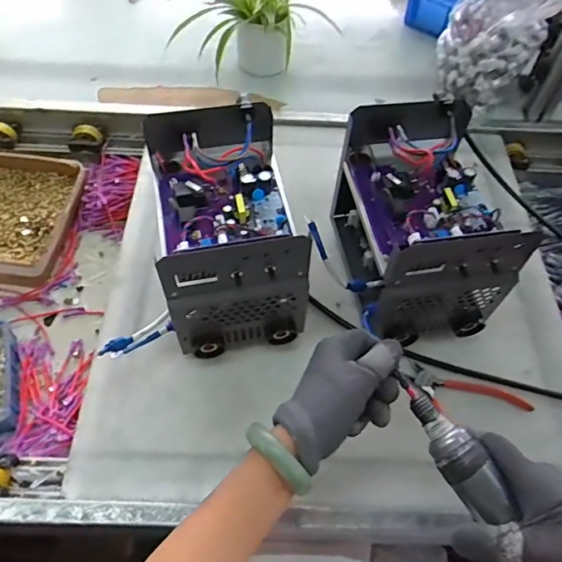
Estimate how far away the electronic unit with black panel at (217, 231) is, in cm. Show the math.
Opposite edges: (216, 107), (243, 345)
Physical size ≈ 28.4 cm
Size in pixels = √((243 - 216)² + (345 - 107)²) = 240 px
Focal length ≈ 490 px
Depth = focal length × physical size / size in pixels = 490 × 28.4 / 240 = 58.0 cm
